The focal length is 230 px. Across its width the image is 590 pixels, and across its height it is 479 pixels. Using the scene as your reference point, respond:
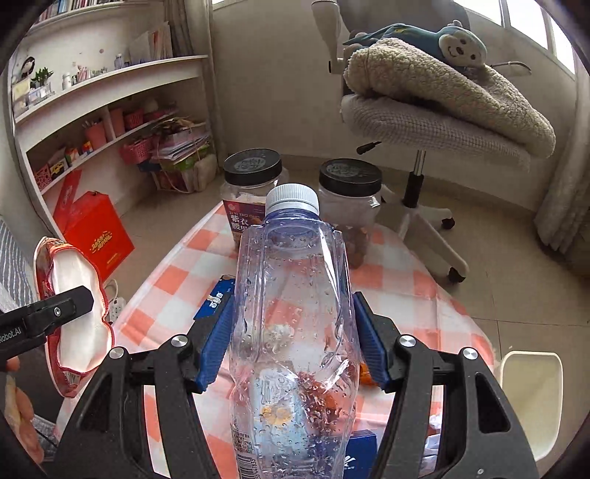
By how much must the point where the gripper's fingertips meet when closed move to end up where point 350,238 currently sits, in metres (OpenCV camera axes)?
(0.086, -0.039, 0.218)

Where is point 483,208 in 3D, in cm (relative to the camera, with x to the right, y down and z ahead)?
(108.3, -18.4, 95.9)

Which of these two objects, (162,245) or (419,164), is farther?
(162,245)

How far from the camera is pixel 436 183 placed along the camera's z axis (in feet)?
3.373

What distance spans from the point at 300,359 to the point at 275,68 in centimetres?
125.2

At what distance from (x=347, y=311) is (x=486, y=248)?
3.430 feet

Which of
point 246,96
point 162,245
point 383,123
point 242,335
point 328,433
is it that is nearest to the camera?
point 328,433

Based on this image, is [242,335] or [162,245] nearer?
[242,335]

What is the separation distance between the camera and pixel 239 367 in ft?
0.282

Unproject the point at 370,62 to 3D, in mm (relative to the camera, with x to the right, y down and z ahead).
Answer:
(129, -306, 283)

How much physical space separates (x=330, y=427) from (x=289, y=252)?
0.261 feet

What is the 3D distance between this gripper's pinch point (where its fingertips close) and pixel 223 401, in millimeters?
211

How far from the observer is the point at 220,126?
1.123 meters

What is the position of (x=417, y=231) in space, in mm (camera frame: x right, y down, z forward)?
(407, -32, 678)

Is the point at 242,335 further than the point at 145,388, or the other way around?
the point at 145,388

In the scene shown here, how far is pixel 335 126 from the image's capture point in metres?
1.052

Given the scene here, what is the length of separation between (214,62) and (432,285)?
142.1cm

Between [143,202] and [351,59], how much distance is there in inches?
52.61

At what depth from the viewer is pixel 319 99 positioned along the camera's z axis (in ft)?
3.213

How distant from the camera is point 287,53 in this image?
0.845 meters

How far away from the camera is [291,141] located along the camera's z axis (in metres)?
1.178

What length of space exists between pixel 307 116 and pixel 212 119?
0.534 metres

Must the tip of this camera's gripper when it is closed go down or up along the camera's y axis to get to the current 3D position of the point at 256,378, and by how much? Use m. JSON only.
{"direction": "down", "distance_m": 0.018}

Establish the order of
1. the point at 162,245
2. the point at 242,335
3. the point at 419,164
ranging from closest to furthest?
the point at 242,335 < the point at 419,164 < the point at 162,245

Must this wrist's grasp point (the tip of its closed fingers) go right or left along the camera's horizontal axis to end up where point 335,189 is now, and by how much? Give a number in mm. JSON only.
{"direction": "right", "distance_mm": 54}

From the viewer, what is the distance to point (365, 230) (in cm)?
33.2

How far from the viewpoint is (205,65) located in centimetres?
87.4
